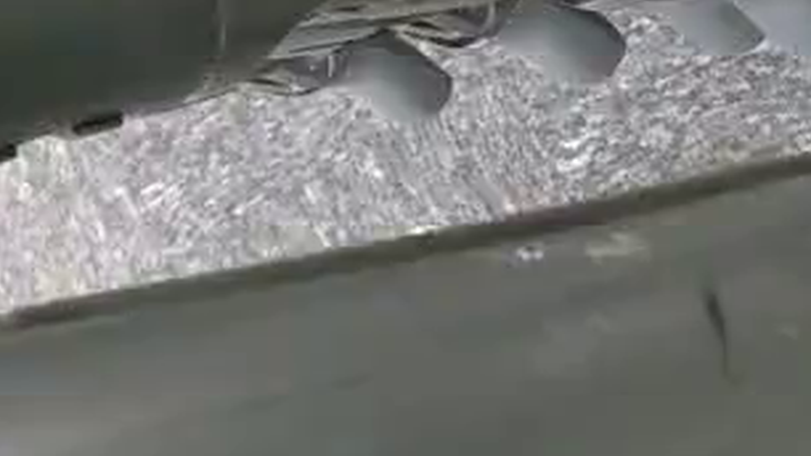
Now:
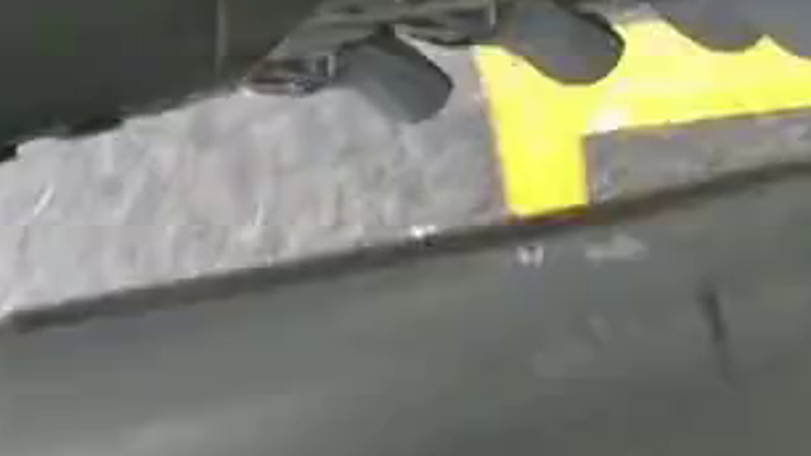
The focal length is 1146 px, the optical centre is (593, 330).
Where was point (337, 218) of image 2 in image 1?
out of view
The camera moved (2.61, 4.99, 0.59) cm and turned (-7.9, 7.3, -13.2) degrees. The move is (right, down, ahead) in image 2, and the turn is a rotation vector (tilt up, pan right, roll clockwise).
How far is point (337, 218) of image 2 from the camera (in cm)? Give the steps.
Match in image 1: out of view, so can't triangulate
Estimated depth ≈ 80.0 cm
